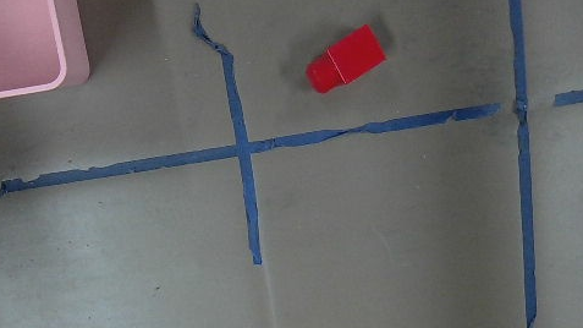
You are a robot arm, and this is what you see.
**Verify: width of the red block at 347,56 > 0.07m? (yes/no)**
No.

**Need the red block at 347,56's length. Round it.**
0.06m.

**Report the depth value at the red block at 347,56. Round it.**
0.44m.

